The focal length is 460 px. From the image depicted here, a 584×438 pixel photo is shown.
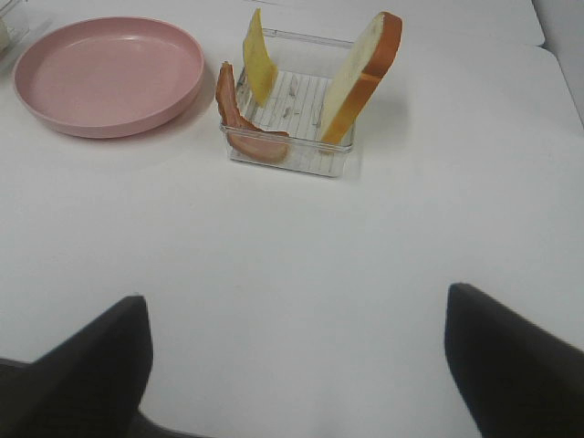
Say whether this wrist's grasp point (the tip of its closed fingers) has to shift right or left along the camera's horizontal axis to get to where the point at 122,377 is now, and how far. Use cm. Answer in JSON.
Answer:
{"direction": "left", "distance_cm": 3.7}

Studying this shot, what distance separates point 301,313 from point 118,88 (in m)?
0.344

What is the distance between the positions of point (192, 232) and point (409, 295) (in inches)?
7.94

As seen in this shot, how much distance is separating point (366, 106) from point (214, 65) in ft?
0.653

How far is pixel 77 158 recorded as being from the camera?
0.469 m

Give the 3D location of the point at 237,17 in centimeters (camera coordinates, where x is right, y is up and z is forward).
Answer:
(-7.7, 26.4, 65.5)

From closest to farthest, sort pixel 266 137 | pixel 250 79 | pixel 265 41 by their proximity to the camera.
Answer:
1. pixel 266 137
2. pixel 250 79
3. pixel 265 41

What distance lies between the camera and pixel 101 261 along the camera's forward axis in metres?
0.397

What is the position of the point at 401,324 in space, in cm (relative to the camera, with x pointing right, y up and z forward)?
(9.1, -10.1, 37.9)

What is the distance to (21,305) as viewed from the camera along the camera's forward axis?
1.206 feet

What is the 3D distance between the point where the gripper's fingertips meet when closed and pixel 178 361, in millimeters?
259

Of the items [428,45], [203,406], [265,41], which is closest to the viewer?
[203,406]

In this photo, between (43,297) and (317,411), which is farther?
(43,297)

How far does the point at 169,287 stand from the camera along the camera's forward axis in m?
0.385

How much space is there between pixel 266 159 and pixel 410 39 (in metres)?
0.323

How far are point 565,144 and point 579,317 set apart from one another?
22.6 cm

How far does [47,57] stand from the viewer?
1.783ft

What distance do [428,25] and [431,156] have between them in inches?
10.92

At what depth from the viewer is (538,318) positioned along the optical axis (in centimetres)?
39.1

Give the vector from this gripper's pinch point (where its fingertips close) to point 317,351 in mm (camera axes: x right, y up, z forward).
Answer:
(20, -86, 239)

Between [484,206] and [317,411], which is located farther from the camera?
[484,206]

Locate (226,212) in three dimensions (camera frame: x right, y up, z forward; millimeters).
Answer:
(-63, -9, 439)

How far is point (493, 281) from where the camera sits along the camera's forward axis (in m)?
0.411

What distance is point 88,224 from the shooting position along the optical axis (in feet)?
1.376

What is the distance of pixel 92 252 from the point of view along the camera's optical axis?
402 mm

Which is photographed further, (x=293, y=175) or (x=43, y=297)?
(x=293, y=175)

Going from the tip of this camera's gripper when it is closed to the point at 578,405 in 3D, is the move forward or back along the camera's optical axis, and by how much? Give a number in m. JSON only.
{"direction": "back", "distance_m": 0.050}
